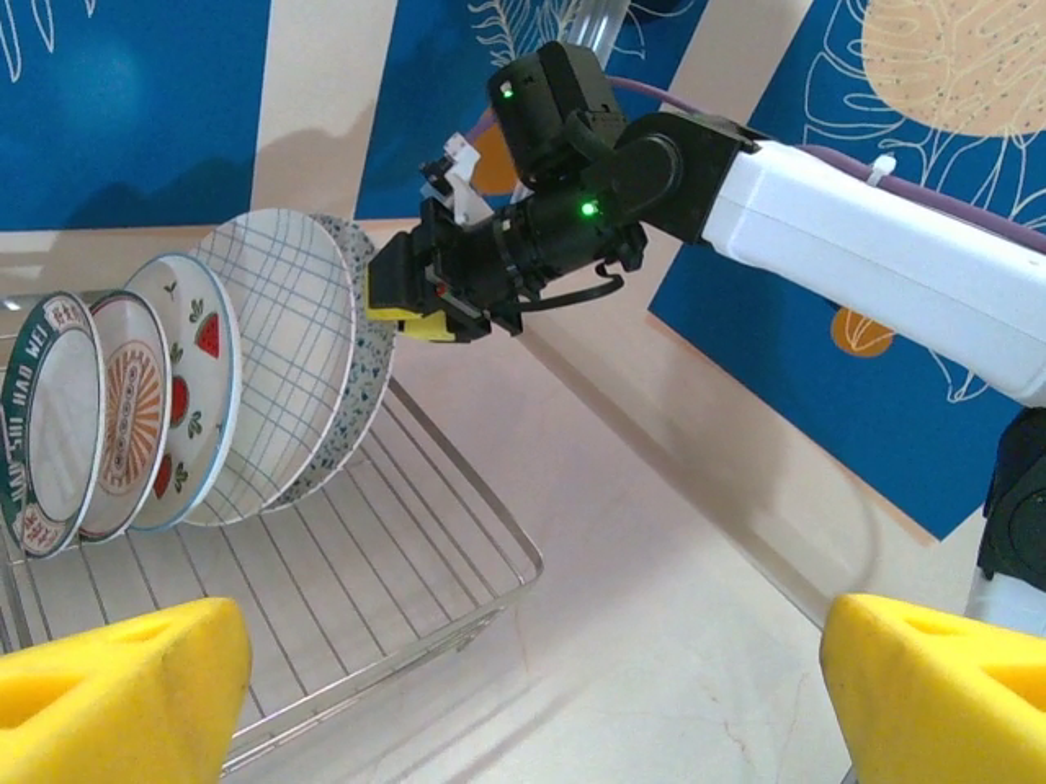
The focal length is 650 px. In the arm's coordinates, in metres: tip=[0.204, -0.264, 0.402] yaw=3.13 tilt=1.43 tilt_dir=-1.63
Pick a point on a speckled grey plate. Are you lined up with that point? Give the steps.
Speckled grey plate: pixel (363, 373)
Going straight down, the gripper lands: below the image
Gap right in the image: about -0.056 m
Gap up in the image: about 0.317 m
Image right, in the arm's axes = (cos(yaw), sin(yaw)) = (cos(3.13), sin(3.13)) = (-1.000, 0.012)
Image up, in the arm's axes = (-sin(yaw), cos(yaw)) = (-0.012, -1.000)
Move = gap right * image right + gap up * image up = -0.056 * (-1.000, 0.012) + 0.317 * (-0.012, -1.000) = (0.052, -0.318) m
Goal = tip + move = (0.204, -0.264) + (0.052, -0.318) = (0.256, -0.582) m
Length of the move = sqrt(0.052^2 + (-0.318)^2) = 0.322 m
Lined up (within 0.02 m)? 0.322 >= 0.02, so no
